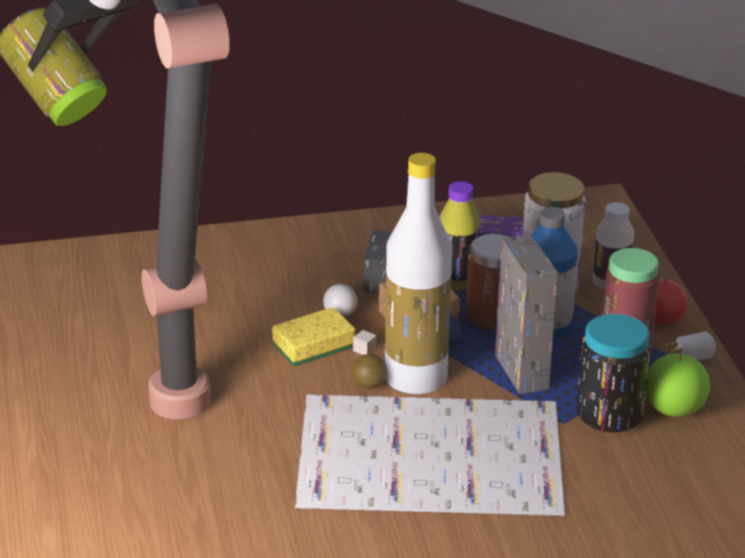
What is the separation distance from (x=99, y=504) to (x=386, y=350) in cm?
40.0

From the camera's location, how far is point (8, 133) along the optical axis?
4708 millimetres

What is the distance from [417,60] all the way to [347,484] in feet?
9.843

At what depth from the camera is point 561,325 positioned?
2410 mm

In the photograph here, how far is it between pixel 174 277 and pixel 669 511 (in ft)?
1.994

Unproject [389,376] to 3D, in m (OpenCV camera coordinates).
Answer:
(0.021, 0.117, 2.329)

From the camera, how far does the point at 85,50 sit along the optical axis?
2.572 metres

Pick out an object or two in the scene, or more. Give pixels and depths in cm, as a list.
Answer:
- ball (369,371): 230.1 cm

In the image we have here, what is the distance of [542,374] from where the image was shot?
231.3 cm

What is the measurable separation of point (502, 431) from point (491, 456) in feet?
0.164

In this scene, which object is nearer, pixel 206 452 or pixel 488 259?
pixel 206 452

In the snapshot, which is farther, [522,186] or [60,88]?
[522,186]

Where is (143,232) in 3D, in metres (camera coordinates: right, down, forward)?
(-0.310, -0.062, 2.622)

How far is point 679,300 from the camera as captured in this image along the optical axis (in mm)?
2419

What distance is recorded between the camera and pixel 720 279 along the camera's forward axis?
4192 mm

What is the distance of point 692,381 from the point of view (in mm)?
2247

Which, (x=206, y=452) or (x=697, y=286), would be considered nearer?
(x=206, y=452)

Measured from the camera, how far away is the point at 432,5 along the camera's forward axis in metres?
5.348
